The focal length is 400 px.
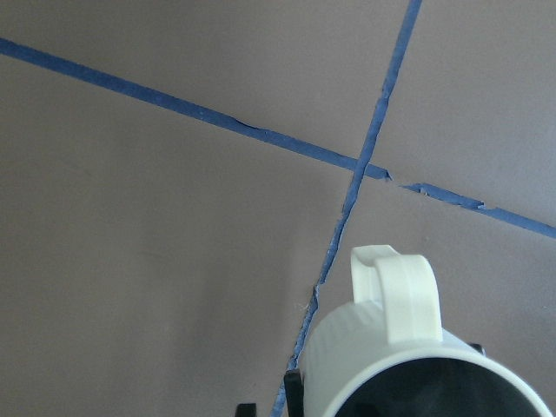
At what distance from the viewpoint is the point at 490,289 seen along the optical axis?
0.381 meters

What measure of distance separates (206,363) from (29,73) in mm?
254

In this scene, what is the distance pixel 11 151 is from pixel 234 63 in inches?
6.66

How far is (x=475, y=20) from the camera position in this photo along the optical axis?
0.332 meters

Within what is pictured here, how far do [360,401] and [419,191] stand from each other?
0.215 meters

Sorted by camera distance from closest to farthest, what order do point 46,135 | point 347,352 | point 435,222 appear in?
point 347,352, point 46,135, point 435,222

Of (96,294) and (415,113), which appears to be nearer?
(96,294)

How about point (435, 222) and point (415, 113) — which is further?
point (435, 222)

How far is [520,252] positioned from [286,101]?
0.867ft

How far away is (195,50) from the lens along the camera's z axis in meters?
0.293

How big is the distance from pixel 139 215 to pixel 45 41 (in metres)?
0.134

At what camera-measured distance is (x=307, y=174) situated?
325mm

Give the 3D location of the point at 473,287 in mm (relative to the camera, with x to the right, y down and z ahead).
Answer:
(182, 71, 377)

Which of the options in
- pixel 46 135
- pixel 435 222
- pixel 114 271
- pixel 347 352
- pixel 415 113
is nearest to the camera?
pixel 347 352

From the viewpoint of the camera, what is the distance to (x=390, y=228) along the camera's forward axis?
1.145 ft

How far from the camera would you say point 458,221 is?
0.361 metres

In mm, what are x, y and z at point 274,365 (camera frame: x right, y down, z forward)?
(-4, 133, 348)

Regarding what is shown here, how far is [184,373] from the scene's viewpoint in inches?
13.09

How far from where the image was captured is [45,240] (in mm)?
295

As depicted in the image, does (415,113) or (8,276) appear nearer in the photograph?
(8,276)

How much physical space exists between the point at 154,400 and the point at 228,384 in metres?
0.062

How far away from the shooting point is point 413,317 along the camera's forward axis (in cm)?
14.5

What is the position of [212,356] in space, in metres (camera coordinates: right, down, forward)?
(-0.055, 0.121, 0.335)
